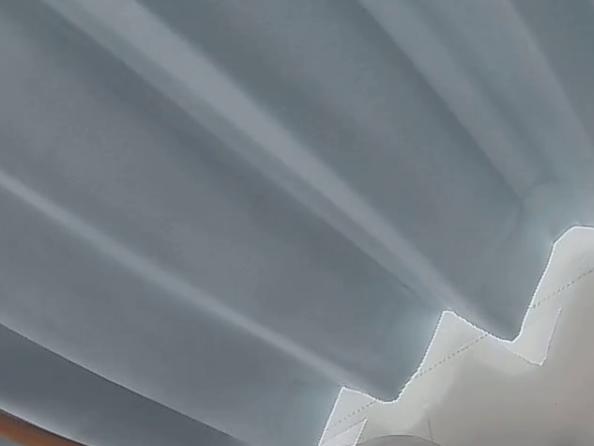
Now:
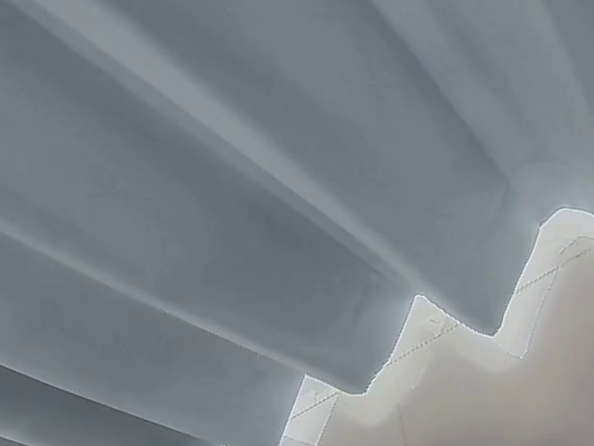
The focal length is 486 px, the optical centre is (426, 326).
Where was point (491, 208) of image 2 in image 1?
[508, 226]
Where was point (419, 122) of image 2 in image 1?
[442, 149]
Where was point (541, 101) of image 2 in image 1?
[546, 129]
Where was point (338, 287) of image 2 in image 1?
[373, 299]
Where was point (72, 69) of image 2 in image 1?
[150, 101]
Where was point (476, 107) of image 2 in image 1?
[491, 136]
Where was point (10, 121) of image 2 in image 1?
[96, 142]
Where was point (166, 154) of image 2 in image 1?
[226, 176]
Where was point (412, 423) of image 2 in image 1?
[439, 427]
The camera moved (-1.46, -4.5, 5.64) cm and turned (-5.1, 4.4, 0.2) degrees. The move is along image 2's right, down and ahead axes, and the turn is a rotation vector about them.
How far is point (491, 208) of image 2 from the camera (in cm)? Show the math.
Same point in image 1: (508, 226)
Lens distortion: small
Without the rotation = (508, 226) rotated by (5.1, -4.4, -0.2) degrees = (471, 181)
Disparity in y = 181 − 208 = -27 px
Pixels from centre = 181 − 326 = -145 px
Depth = (focal length × move down − pixels from centre × move ahead) ÷ disparity = (486 × (-4.5) − (-145) × 5.64) ÷ (-27) = (-2187 − (-817.8)) ÷ (-27) = -1369.2 ÷ (-27) = 50.7 cm
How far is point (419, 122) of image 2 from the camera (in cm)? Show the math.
Same point in image 1: (442, 149)
Lens distortion: too large to triangulate
Depth ≈ 41.1 cm
